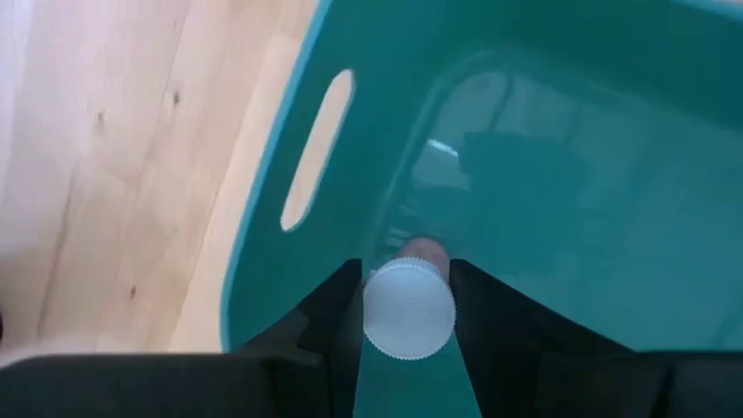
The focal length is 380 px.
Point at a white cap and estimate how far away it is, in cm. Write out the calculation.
Position in the image: (409, 300)
Edges: (409, 258), (409, 359)
Span in the image = 359 - 258 = 101 px
Actual span ≈ 2.7 cm
Distance from the camera = focal length × actual span / span in the image = 380 × 2.7 / 101 = 10.2 cm
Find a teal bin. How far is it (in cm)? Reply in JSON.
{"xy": [538, 146], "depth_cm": 14.3}
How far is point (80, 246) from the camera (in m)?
0.216
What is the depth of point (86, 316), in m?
0.222
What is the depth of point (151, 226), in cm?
20.0
